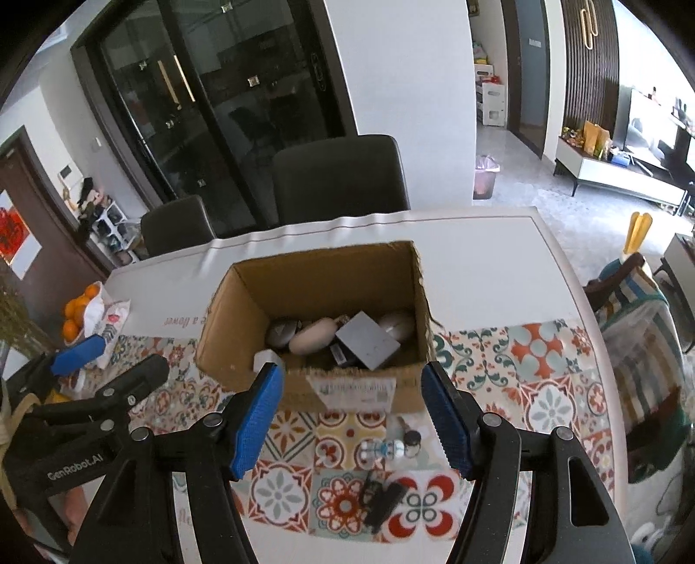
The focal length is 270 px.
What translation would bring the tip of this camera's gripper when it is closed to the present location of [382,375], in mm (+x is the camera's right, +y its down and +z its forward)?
(22, 21, 64)

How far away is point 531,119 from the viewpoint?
2.012 metres

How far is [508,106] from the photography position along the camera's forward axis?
2.131 m

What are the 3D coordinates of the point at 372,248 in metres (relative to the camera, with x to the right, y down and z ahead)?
(0.022, -0.053, 0.278)

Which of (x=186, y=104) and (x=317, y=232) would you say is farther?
(x=186, y=104)

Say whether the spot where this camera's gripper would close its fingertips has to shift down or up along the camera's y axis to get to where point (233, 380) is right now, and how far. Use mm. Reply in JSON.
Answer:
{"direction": "down", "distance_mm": 44}

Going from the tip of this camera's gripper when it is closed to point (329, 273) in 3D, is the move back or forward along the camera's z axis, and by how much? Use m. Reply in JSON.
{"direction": "forward", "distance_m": 0.181}

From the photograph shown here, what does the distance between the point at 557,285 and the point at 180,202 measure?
36.39 inches

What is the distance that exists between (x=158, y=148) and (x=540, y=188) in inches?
109.55

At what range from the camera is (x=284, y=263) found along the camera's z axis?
0.990 ft

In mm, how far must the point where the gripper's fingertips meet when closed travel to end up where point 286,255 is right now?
201

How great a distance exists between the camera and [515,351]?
0.314 meters

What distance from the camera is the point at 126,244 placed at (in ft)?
4.685

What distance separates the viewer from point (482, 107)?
2308mm

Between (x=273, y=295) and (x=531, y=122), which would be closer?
(x=273, y=295)

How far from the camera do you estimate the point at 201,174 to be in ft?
4.624

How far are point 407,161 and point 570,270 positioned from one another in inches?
41.73

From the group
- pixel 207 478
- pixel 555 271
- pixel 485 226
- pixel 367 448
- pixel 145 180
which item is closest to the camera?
pixel 207 478

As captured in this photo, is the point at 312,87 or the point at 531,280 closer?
the point at 531,280

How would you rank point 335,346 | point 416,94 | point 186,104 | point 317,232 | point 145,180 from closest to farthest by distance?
point 335,346 → point 317,232 → point 416,94 → point 186,104 → point 145,180

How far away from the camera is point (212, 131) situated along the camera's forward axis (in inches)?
44.51

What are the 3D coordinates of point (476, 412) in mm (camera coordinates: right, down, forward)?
(43, 39, 79)

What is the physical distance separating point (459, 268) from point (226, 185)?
1.593 m

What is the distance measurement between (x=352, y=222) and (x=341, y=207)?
0.178 metres

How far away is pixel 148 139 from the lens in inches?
44.67

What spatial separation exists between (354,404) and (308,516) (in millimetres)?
166

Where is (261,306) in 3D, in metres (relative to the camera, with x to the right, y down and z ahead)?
(-0.130, 0.011, 0.372)
